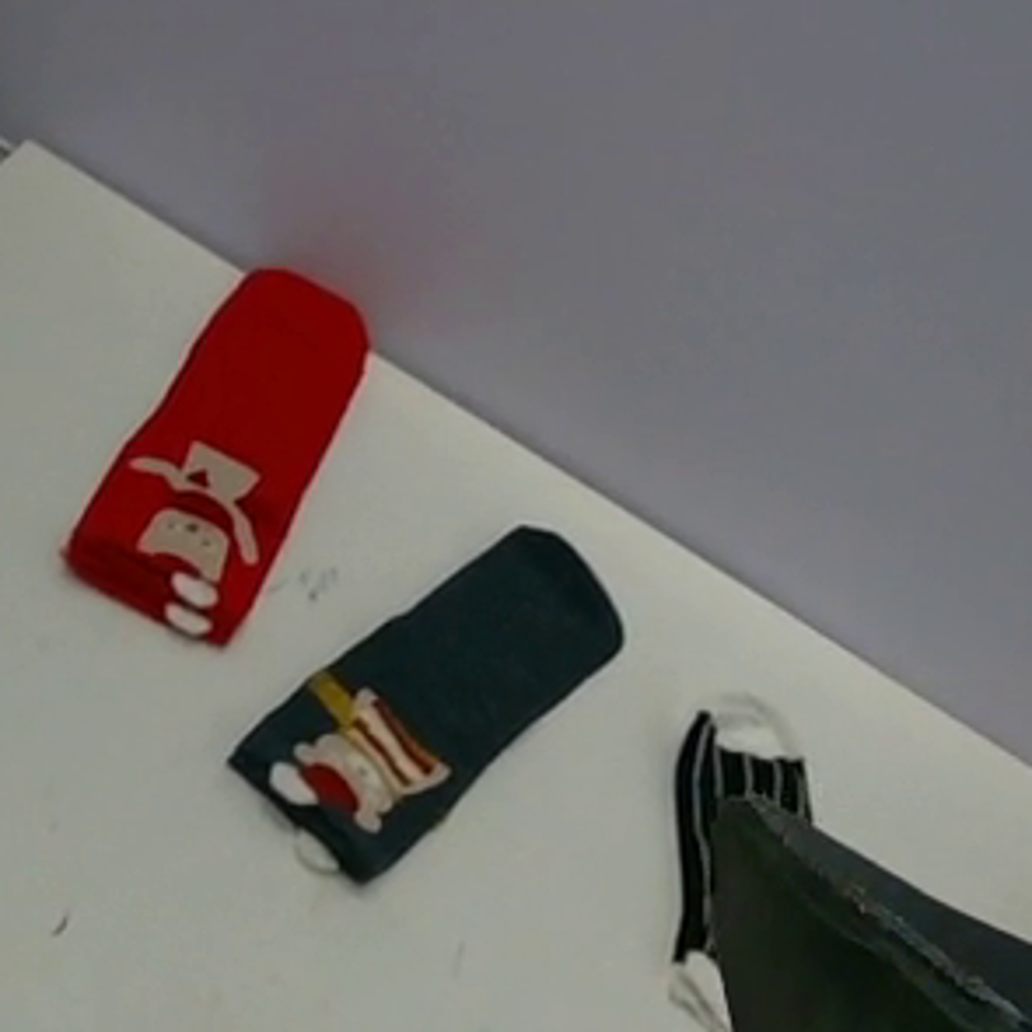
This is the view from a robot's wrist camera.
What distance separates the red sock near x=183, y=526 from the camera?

I'd estimate 614 millimeters.

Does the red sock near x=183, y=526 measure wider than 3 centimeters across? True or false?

True

